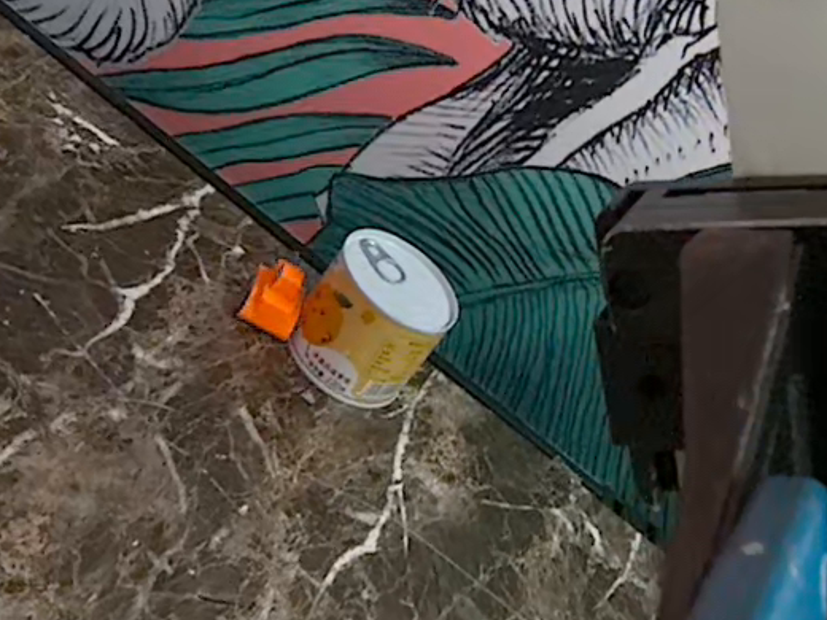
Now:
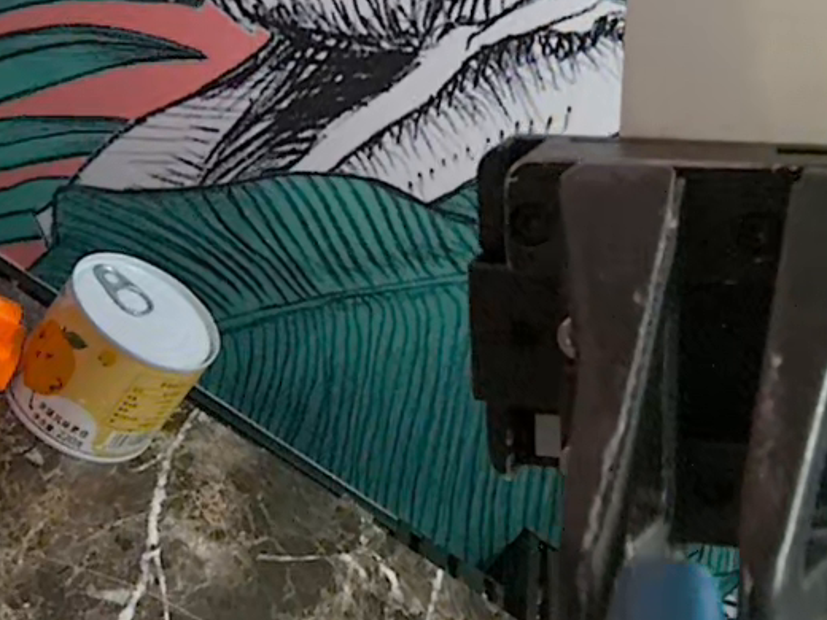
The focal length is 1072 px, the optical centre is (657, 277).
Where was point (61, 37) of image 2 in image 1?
[341, 45]
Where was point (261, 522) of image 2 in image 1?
[485, 472]
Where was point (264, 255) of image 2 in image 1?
[498, 239]
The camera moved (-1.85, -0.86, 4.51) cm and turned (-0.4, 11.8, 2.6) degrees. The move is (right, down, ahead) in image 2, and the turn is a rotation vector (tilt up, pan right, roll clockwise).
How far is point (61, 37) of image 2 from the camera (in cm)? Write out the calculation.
Same point in image 1: (341, 45)
Lens distortion: small, but non-square pixels can throw off triangulation
Depth ≈ 60.9 cm
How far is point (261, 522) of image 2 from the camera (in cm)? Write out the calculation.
Same point in image 1: (485, 472)
Lens distortion: small, but non-square pixels can throw off triangulation
Depth ≈ 57.3 cm
